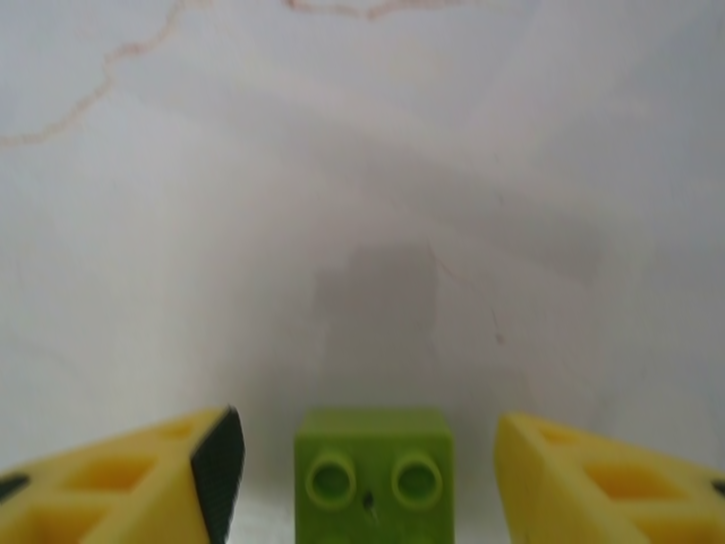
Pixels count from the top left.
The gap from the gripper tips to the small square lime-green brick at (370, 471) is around 1.0 centimetres.
